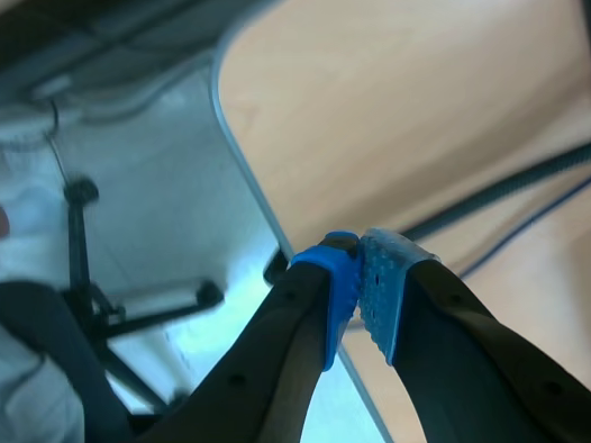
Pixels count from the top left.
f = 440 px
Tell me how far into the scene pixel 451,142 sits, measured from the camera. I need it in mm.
309 millimeters
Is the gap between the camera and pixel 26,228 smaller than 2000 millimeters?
yep
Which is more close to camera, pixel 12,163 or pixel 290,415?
pixel 290,415
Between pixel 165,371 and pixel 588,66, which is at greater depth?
pixel 165,371
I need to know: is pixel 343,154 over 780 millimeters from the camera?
nope
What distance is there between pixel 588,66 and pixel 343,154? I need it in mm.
173 millimeters
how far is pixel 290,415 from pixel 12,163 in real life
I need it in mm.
1304 millimeters
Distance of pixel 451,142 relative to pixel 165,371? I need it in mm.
1306 millimeters
